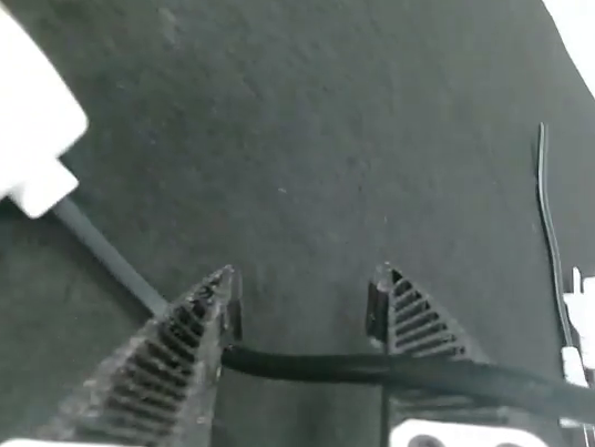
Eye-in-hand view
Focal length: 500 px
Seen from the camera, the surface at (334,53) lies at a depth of 19 cm.
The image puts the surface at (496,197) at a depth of 26 cm.
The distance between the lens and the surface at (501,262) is 25 cm.
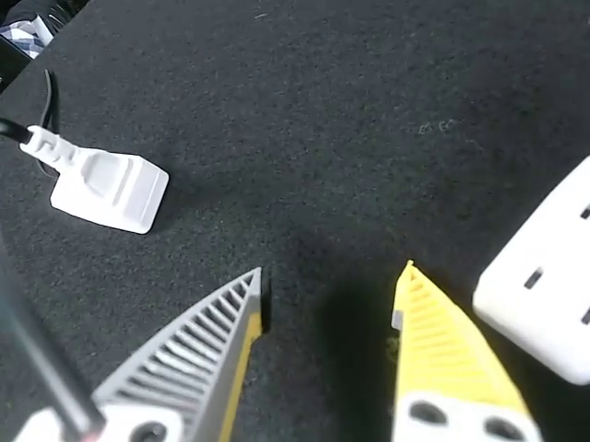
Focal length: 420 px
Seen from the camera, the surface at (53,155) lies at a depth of 14 cm.
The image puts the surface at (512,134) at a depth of 14 cm.
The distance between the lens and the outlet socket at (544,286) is 10 cm.
